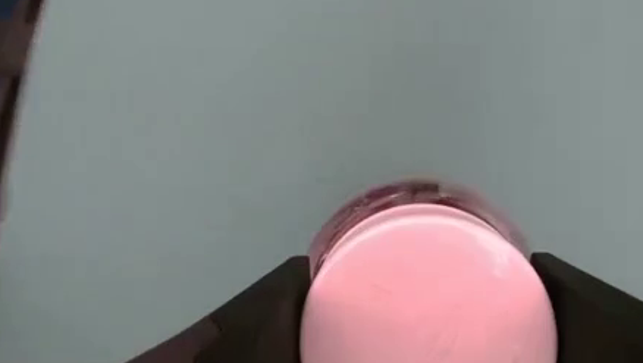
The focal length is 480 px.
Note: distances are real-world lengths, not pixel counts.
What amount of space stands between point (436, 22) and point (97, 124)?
0.176m

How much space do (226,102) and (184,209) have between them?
57 millimetres

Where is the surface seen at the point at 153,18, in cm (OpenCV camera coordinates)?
(-8.3, -8.1, 24.7)

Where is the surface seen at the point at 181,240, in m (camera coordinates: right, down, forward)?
(-0.069, 0.029, 0.242)

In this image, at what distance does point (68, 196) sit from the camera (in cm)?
25.0

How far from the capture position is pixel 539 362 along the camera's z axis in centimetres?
8.0

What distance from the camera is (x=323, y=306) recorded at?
8.5 cm

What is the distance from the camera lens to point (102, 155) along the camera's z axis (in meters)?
0.248

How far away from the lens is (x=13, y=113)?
10.03 inches

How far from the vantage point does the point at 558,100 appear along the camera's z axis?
0.222 m

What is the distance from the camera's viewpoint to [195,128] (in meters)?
0.243

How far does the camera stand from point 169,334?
24.1cm

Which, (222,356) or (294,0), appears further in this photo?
(294,0)

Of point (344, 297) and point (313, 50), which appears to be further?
point (313, 50)

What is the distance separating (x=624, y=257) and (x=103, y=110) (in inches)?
10.59

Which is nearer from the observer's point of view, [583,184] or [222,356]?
[222,356]

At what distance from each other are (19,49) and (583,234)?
29.6 cm

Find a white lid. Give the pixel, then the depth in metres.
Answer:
(429, 329), 0.083 metres
